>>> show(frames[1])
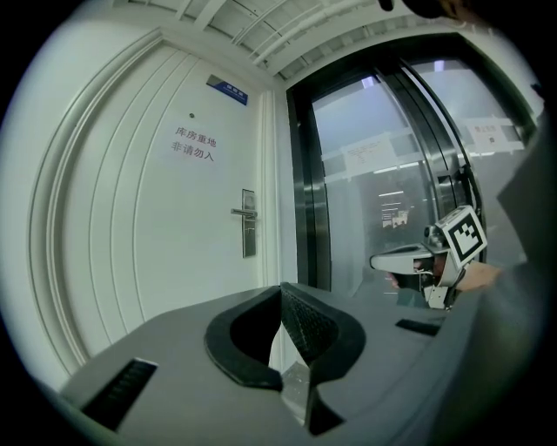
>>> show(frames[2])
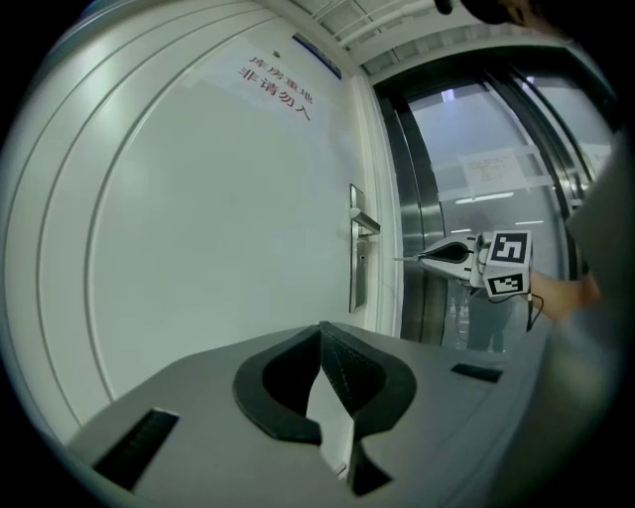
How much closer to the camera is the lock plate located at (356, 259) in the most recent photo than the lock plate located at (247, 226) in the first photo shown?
0.266 m
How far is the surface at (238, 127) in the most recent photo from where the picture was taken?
0.171 m
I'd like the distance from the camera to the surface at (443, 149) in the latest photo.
0.636 m
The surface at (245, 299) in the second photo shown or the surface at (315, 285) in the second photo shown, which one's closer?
The surface at (245, 299) in the second photo shown
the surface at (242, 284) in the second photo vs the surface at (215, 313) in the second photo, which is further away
The surface at (242, 284) in the second photo
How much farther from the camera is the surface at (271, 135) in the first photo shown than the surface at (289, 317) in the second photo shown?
0.570 m
